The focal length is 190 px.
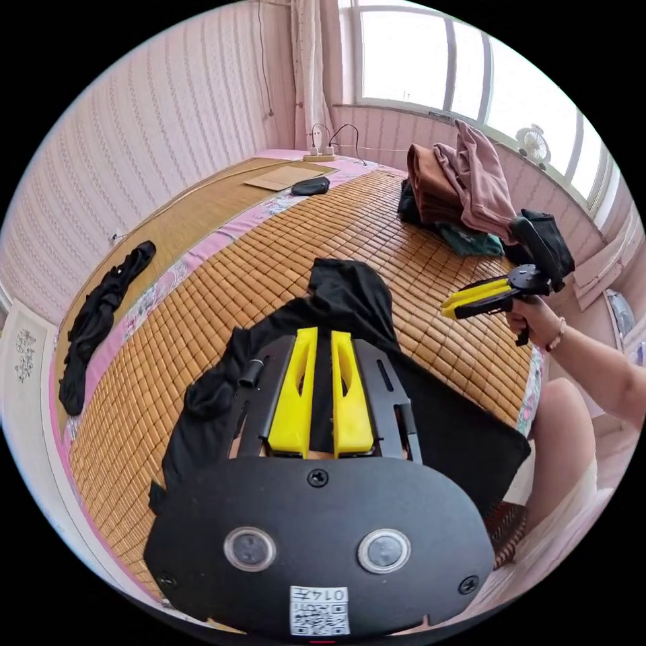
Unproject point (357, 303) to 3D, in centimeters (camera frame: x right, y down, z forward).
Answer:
(6.6, -5.4, 38.1)

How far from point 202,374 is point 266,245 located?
38.5 cm

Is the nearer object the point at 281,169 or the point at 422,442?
the point at 422,442

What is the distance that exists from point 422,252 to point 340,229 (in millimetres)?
250

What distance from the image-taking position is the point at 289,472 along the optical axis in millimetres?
47

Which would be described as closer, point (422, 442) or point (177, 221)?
point (422, 442)

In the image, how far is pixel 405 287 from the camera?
41.2cm

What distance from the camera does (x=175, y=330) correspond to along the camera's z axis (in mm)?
391

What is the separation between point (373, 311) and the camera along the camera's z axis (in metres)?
0.370

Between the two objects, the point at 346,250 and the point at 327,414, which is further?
the point at 346,250

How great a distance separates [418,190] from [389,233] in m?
0.156

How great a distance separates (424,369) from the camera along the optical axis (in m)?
0.318

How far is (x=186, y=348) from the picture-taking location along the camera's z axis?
36.5cm

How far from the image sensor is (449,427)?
26.4 centimetres

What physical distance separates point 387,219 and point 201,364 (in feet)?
2.193

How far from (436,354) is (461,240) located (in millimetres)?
391

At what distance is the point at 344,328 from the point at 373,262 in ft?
0.688

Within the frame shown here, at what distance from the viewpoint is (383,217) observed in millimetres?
547

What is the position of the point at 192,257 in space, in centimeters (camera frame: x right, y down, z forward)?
(-45.0, -24.5, 51.8)

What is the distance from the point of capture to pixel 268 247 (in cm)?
49.8

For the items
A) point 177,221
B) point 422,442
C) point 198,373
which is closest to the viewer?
point 422,442

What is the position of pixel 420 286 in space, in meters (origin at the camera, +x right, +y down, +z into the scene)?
(0.225, -0.102, 0.411)

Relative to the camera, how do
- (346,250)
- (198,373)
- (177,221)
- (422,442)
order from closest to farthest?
1. (422,442)
2. (198,373)
3. (346,250)
4. (177,221)
